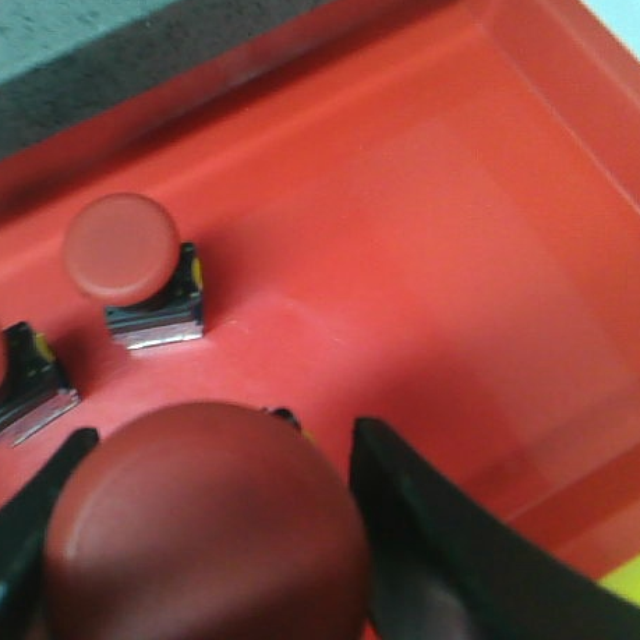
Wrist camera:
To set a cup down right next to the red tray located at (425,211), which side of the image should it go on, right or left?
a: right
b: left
a: right
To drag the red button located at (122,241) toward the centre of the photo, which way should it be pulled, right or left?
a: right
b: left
a: right
